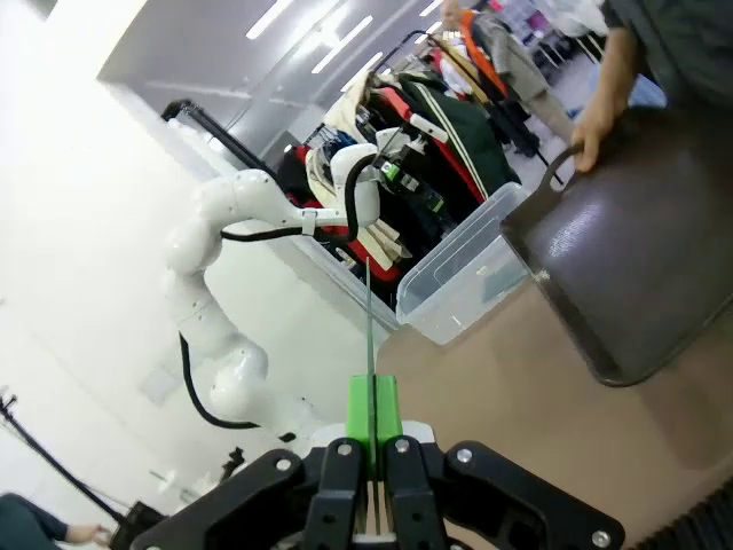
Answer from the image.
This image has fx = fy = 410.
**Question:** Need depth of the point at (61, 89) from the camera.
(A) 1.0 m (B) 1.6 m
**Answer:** (B) 1.6 m

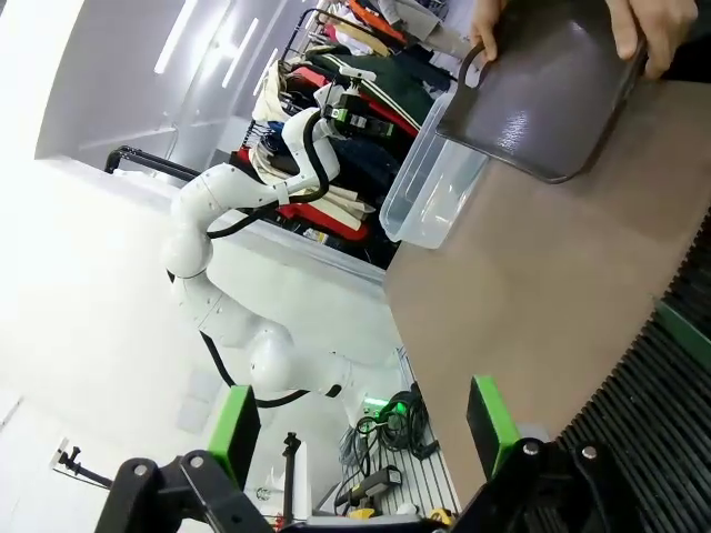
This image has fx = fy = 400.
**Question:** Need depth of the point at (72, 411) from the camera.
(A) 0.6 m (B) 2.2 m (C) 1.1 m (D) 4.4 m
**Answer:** (B) 2.2 m

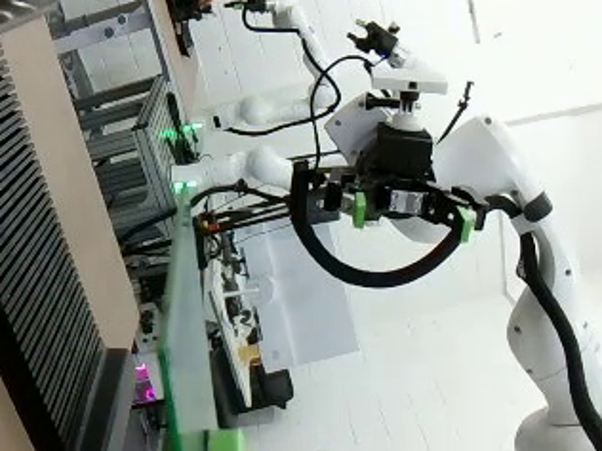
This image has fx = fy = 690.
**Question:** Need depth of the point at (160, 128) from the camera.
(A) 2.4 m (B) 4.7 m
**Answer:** (A) 2.4 m

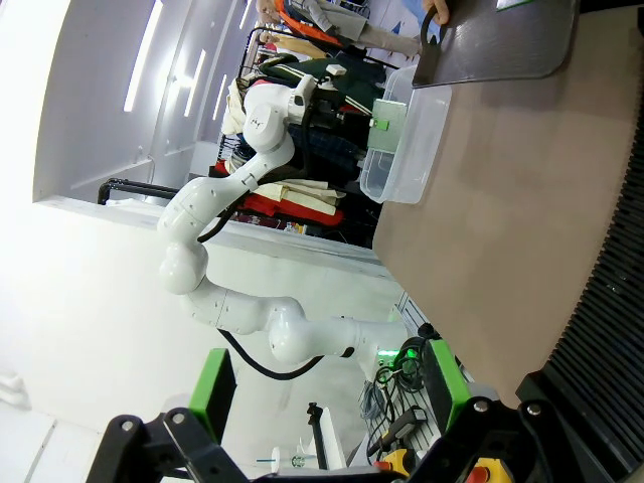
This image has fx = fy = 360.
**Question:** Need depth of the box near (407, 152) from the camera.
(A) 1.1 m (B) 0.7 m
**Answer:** (B) 0.7 m

